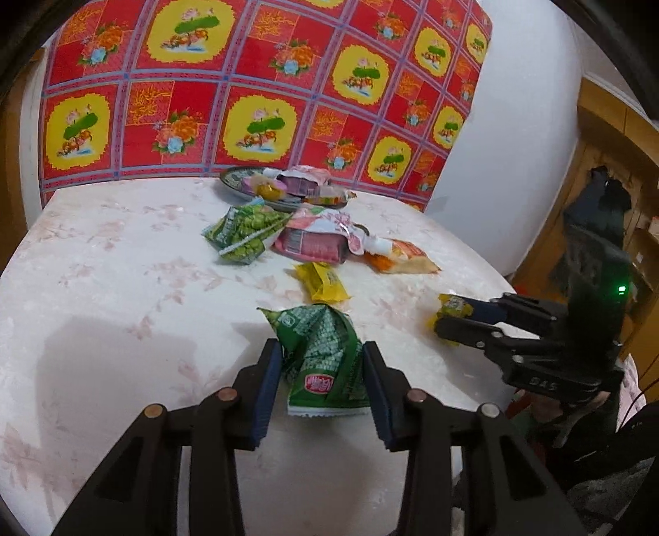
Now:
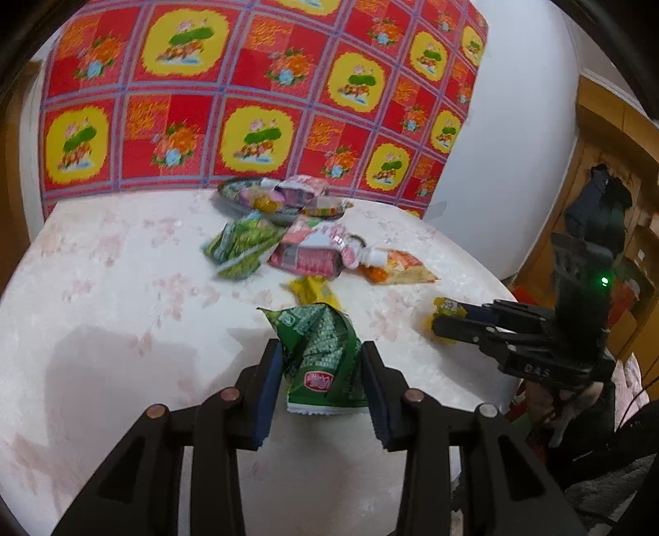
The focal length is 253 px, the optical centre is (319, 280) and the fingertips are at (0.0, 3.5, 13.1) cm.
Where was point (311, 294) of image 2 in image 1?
[316, 280]
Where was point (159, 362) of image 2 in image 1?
[159, 347]
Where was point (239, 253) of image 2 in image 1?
[244, 237]
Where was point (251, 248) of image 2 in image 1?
[256, 232]
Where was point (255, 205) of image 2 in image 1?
[259, 192]
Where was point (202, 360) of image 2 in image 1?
[203, 346]
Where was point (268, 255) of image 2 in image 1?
[272, 240]
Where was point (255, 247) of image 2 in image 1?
[259, 231]
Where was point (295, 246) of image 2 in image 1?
[299, 231]
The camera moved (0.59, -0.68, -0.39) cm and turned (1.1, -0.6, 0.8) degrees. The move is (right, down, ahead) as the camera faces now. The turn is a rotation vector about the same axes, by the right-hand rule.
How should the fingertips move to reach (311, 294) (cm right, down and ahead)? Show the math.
In image 1: (316, 280)
Lens distortion: small
Corrected for the turn = (316, 280) rotated by (-1.1, 0.6, -0.8) degrees = (319, 285)
Parallax in y = 285 - 294 = -9 px, too small to triangulate
Estimated depth ≈ 17.7 cm
Right of the camera = (x - centre x) × depth / focal length = (311 - 319) × 17.7 / 253 = -0.6 cm
Down from the camera = (y - centre y) × depth / focal length = (294 - 280) × 17.7 / 253 = 1.0 cm
From the fingertips = (right, down, depth) - fingertips = (-0.6, 1.0, 17.7) - (0.0, 3.5, 13.1) = (-0.6, -2.5, 4.6) cm
Between the fingers? no
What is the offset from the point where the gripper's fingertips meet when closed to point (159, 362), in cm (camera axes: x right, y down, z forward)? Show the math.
In image 1: (159, 347)
Lens distortion: too large to triangulate
Estimated depth ≈ 11.5 cm
Right of the camera ≈ -8.9 cm
Down from the camera ≈ 4.5 cm
From the fingertips = (right, down, depth) - fingertips = (-8.9, 4.5, 11.5) - (0.0, 3.5, 13.1) = (-8.9, 1.0, -1.6) cm
Between the fingers? no
